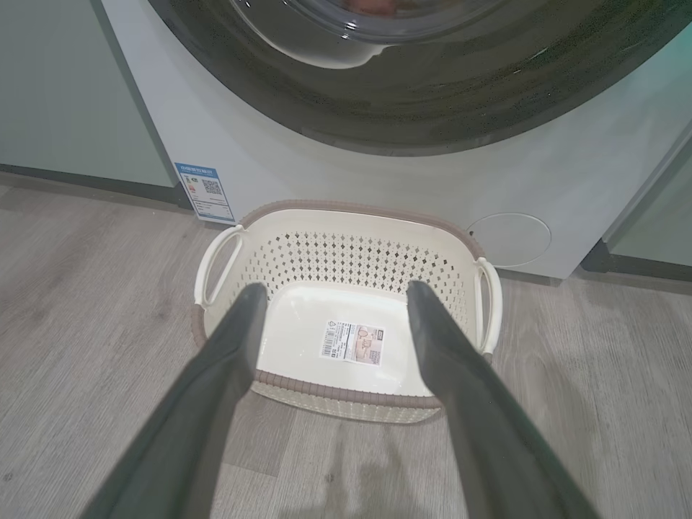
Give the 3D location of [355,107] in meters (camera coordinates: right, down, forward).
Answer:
(0.009, -0.157, 0.369)

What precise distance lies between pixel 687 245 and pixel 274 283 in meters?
0.577

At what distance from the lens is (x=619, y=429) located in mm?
426

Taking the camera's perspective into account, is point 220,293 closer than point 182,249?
Yes

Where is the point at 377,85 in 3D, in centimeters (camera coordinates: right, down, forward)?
(3.1, -17.0, 35.1)

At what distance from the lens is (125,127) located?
0.527 metres

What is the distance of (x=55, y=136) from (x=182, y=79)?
31.5 cm

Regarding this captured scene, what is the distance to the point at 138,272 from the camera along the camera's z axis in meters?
0.606

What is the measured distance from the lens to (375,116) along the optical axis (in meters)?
0.368

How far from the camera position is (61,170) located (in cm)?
64.1

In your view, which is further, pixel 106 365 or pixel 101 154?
pixel 101 154

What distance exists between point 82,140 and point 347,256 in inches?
18.48

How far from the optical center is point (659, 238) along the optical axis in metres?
0.456

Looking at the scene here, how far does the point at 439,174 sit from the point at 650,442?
42.9 centimetres

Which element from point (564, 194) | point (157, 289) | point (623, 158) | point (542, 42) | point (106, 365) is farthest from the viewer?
point (157, 289)

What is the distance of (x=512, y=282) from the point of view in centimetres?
58.1

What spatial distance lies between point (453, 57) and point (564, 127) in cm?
14.7

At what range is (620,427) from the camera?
1.404 ft

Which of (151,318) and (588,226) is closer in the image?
(588,226)

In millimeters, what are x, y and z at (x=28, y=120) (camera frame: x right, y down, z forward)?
(-512, -226, 558)

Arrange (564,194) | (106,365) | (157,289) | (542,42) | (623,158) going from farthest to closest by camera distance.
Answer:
(157,289) → (106,365) → (564,194) → (623,158) → (542,42)

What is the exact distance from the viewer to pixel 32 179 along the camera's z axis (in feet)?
2.577

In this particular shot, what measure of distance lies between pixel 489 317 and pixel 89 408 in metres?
0.516
